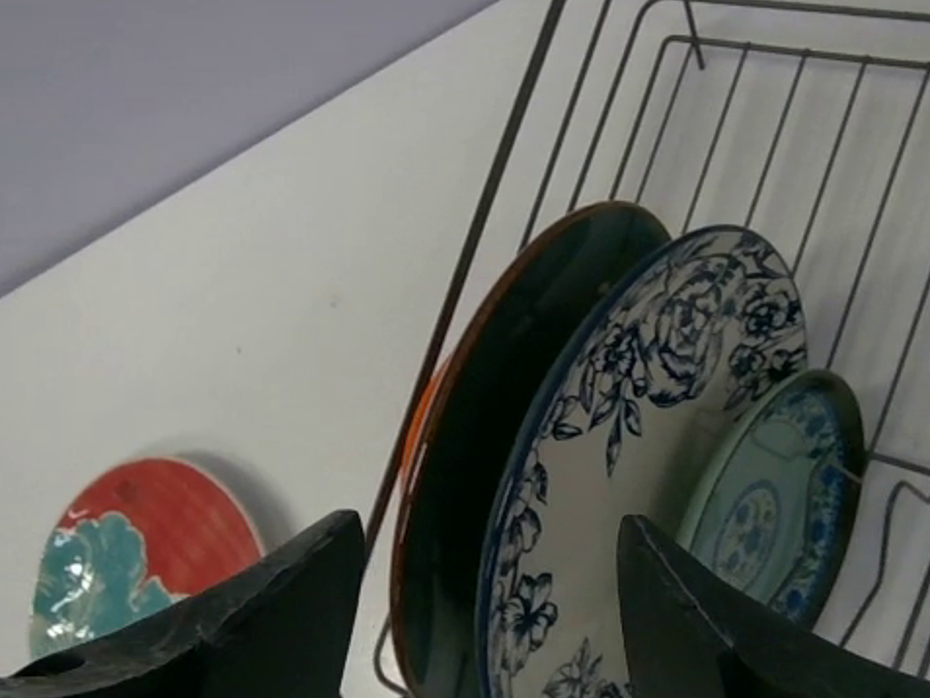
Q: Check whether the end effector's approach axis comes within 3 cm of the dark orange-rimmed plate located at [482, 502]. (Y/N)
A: N.
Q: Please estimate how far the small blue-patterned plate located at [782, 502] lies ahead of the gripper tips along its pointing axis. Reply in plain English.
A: Along the tool axis, the small blue-patterned plate located at [782, 502] sits beyond the tool tip by 11.3 cm.
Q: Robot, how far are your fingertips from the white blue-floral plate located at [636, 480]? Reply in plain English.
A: The Euclidean distance from the gripper fingertips to the white blue-floral plate located at [636, 480] is 14.6 cm.
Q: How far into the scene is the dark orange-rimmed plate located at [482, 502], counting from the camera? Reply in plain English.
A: The camera is separated from the dark orange-rimmed plate located at [482, 502] by 24.0 cm.
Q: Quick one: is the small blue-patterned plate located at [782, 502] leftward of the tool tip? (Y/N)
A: N.
